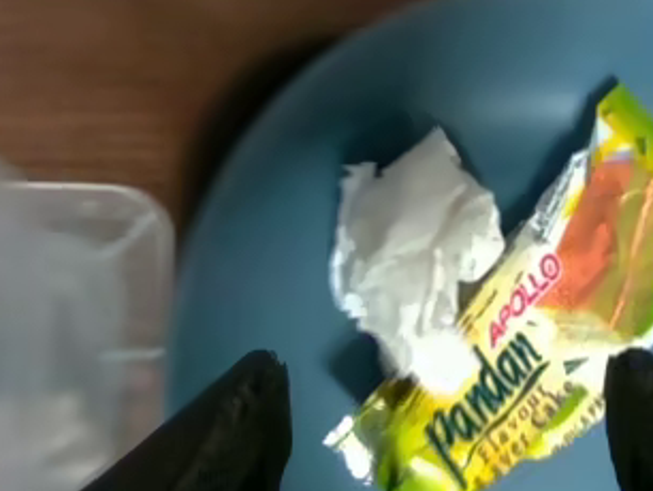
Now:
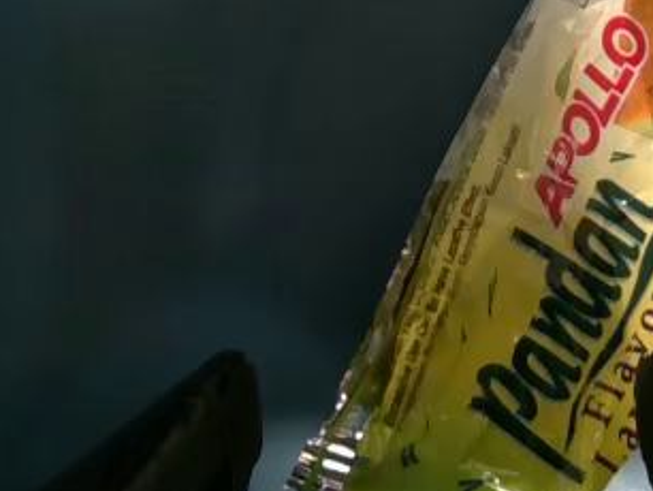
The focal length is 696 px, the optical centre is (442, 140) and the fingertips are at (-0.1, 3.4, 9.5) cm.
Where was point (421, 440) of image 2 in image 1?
[393, 442]
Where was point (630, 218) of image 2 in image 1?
[527, 357]
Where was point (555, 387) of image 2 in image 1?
[467, 434]
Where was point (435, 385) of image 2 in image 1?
[411, 414]
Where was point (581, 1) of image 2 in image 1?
[539, 242]
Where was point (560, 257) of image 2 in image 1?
[488, 366]
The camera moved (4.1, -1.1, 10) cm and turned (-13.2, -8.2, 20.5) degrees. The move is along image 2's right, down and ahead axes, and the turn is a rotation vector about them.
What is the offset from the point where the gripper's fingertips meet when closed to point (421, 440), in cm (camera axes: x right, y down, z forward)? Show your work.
In image 1: (393, 442)
Lens distortion: small
Corrected for the turn = (393, 442) rotated by (13.2, 8.2, -20.5) degrees = (566, 252)
Disparity in y = 252 - 440 = -188 px
Pixels from centre = 252 - 140 = 112 px
Depth = (focal length * move down - pixels from centre * move ahead) / disparity = (696 * (-1.1) - 112 * 10) / (-188) = (-765.6 - 1120) / (-188) = -1885.6 / (-188) = 10.0 cm
Right of the camera = (x - centre x) * depth / focal length = (421 - 442) * 10.0 / 696 = -0.3 cm
Down from the camera = (y - centre y) * depth / focal length = (440 - 140) * 10.0 / 696 = 4.3 cm
Offset = (right, down, depth) - fingertips = (-0.3, 4.3, 10.0) - (-0.1, 3.4, 9.5) = (-0.2, 0.9, 0.5) cm
Between the fingers? maybe
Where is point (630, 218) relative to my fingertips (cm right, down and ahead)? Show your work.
In image 1: (527, 357)
Lens distortion: small
Corrected for the turn = (527, 357) rotated by (13.2, 8.2, -20.5) degrees = (667, 137)
Disparity in y = 137 - 218 = -81 px
Pixels from centre = 137 - 140 = -3 px
Depth = (focal length * move down - pixels from centre * move ahead) / disparity = (696 * (-1.1) - (-3) * 10) / (-81) = (-765.6 - (-30)) / (-81) = -735.6 / (-81) = 9.1 cm
Right of the camera = (x - centre x) * depth / focal length = (630 - 442) * 9.1 / 696 = 2.5 cm
Down from the camera = (y - centre y) * depth / focal length = (218 - 140) * 9.1 / 696 = 1.0 cm
Offset = (right, down, depth) - fingertips = (2.5, 1.0, 9.1) - (-0.1, 3.4, 9.5) = (2.6, -2.4, -0.4) cm
Between the fingers? no
